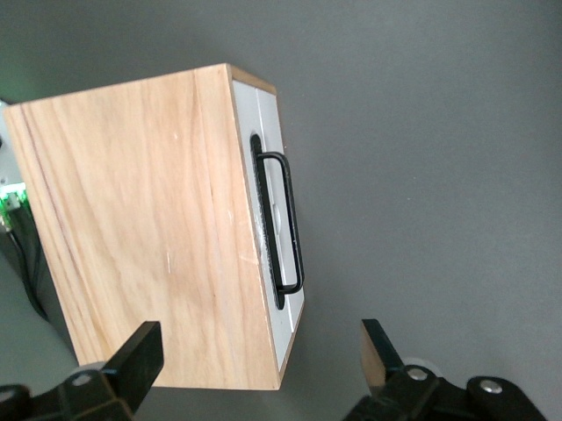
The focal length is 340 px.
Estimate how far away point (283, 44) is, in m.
0.49
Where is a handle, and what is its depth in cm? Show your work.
Position in the image: (282, 289)
Endpoints: (269, 151), (290, 293)
Size in the image = sqrt((290 - 269)^2 + (293 - 151)^2) = 144 px
Actual size: about 16.5 cm
Distance = focal length * actual size / size in the image = 340 * 16.5 / 144 = 39.0 cm
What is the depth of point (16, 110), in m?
0.35
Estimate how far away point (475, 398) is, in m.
0.09
